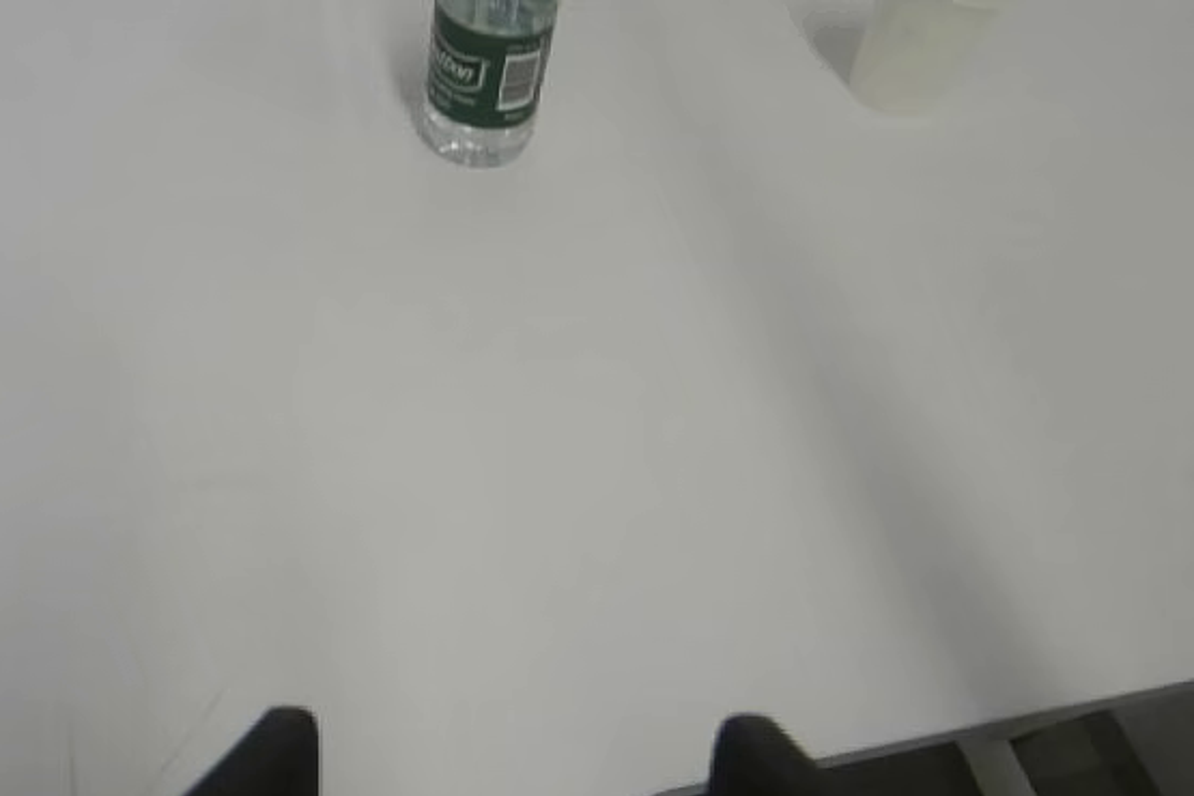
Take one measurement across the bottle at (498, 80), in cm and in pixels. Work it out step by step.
Physical span ≈ 5.4 cm
Opposite edges: (425, 65), (541, 89)
Apparent span = √((541 − 425)² + (89 − 65)²) = 118 px
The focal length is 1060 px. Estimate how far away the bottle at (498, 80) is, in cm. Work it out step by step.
Depth = focal length × physical span ÷ apparent span = 1060 × 5.4 ÷ 118 = 48.5 cm
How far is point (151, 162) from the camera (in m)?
0.497
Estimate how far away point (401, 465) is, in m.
0.417
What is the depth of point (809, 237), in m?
0.533
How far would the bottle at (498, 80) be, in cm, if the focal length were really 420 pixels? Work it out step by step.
Depth = focal length × physical span ÷ apparent span = 420 × 5.4 ÷ 118 = 19.2 cm
